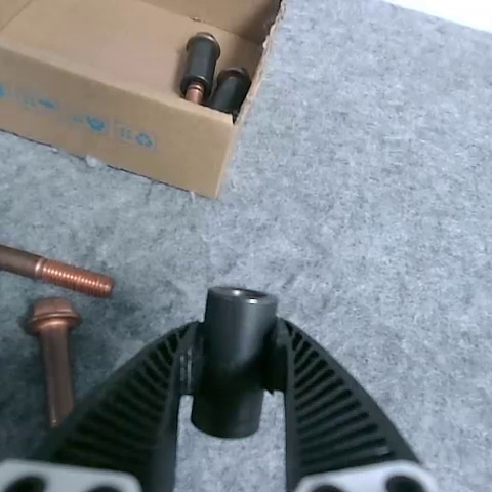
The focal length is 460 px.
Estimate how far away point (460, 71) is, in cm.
35.8
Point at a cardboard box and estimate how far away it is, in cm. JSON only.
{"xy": [76, 76], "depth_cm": 19.1}
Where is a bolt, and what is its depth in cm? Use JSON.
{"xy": [53, 317], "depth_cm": 17.1}
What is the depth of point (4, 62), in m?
0.192
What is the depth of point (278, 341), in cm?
11.7
